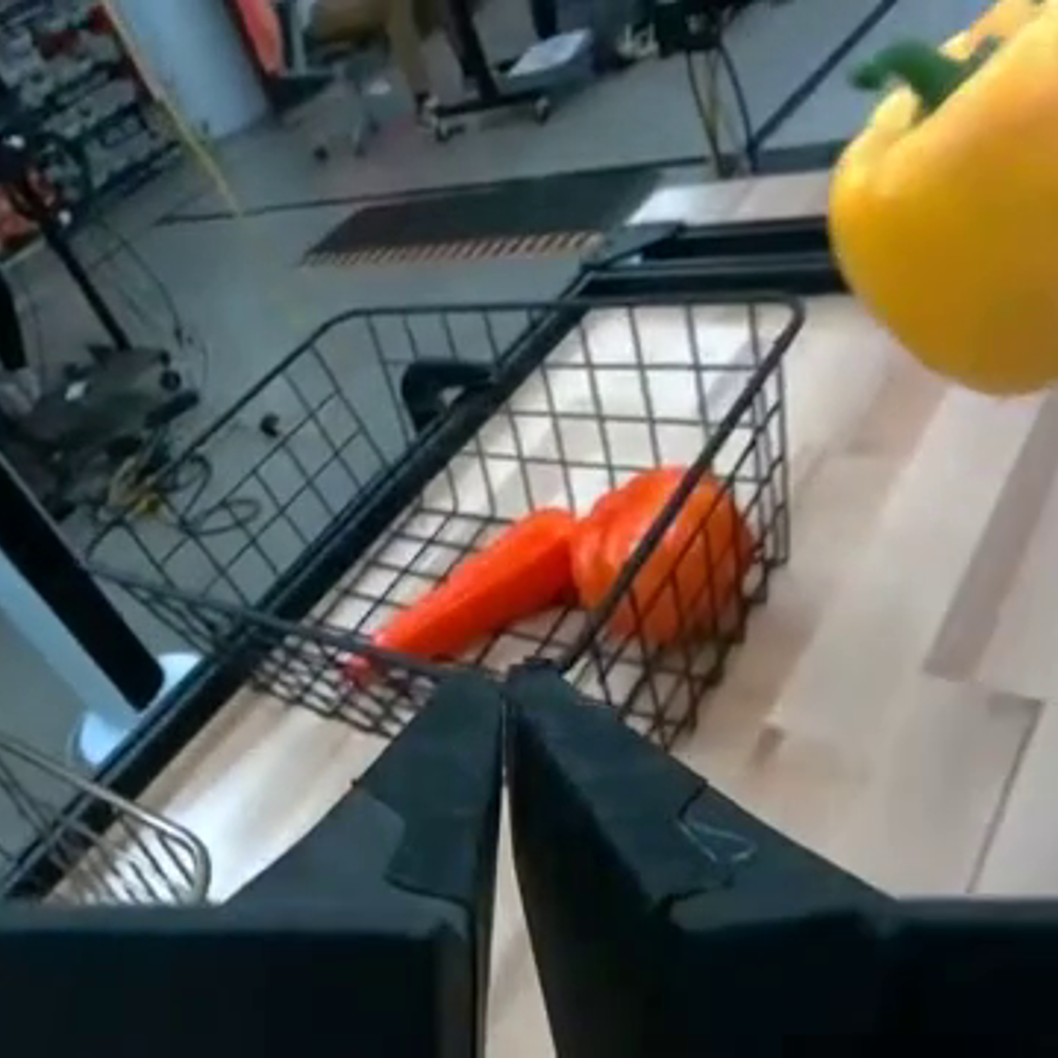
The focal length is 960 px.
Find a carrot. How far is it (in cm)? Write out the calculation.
Position in the image: (512, 577)
Opposite edges: (461, 563), (507, 624)
Size in pixels = sqrt((507 - 461)^2 + (624 - 563)^2) = 76 px
Physical size ≈ 3.8 cm
Distance from the camera = focal length * physical size / size in pixels = 960 * 3.8 / 76 = 48.0 cm
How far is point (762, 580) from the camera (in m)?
0.435
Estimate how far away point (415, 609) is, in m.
0.479
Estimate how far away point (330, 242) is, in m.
3.963
